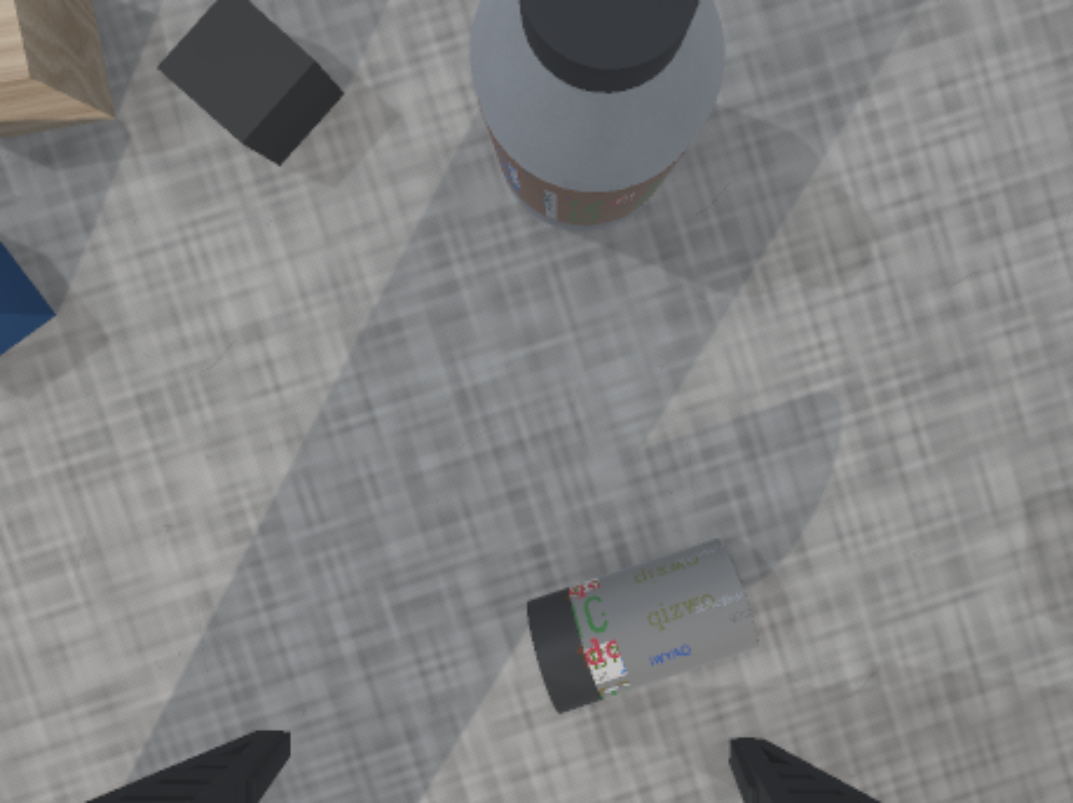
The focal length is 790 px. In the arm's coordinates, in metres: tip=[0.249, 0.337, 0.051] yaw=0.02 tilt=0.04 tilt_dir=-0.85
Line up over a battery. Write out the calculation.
Battery: pixel (640, 626)
Going straight down, the gripper lands at: (529, 569)
Offset right in the image ≈ 0.032 m
Offset up in the image ≈ -0.006 m
Image right, in the arm's axes = (cos(yaw), sin(yaw)) = (cos(0.02), sin(0.02)) = (1.000, 0.020)
Image up, in the arm's axes = (-sin(yaw), cos(yaw)) = (-0.020, 1.000)
Move = offset right × image right + offset up × image up = 0.032 × (1.000, 0.020) + (-0.006) × (-0.020, 1.000) = (0.032, -0.005) m
Target = tip + move = (0.249, 0.337) + (0.032, -0.005) = (0.281, 0.332) m
Length of the move = √(0.032² + (-0.005)²) = 0.032 m
Already lined up (within 0.02 m)? 0.032 ≥ 0.02, so no
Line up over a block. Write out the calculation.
Block: pixel (33, 43)
Going straight down, the gripper lands at: (529, 569)
Offset right in the image ≈ -0.131 m
Offset up in the image ≈ 0.149 m
Image right, in the arm's axes = (cos(yaw), sin(yaw)) = (cos(0.02), sin(0.02)) = (1.000, 0.020)
Image up, in the arm's axes = (-sin(yaw), cos(yaw)) = (-0.020, 1.000)
Move = offset right × image right + offset up × image up = -0.131 × (1.000, 0.020) + 0.149 × (-0.020, 1.000) = (-0.134, 0.146) m
Target = tip + move = (0.249, 0.337) + (-0.134, 0.146) = (0.115, 0.483) m
Length of the move = √((-0.134)² + 0.146²) = 0.198 m
Already lined up (within 0.02 m)? 0.198 ≥ 0.02, so no
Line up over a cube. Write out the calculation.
Cube: pixel (251, 78)
Going straight down, the gripper lands at: (529, 569)
Offset right in the image ≈ -0.076 m
Offset up in the image ≈ 0.143 m
Image right, in the arm's axes = (cos(yaw), sin(yaw)) = (cos(0.02), sin(0.02)) = (1.000, 0.020)
Image up, in the arm's axes = (-sin(yaw), cos(yaw)) = (-0.020, 1.000)
Move = offset right × image right + offset up × image up = -0.076 × (1.000, 0.020) + 0.143 × (-0.020, 1.000) = (-0.079, 0.141) m
Target = tip + move = (0.249, 0.337) + (-0.079, 0.141) = (0.170, 0.478) m
Length of the move = √((-0.079)² + 0.141²) = 0.162 m
Already lined up (within 0.02 m)? 0.162 ≥ 0.02, so no
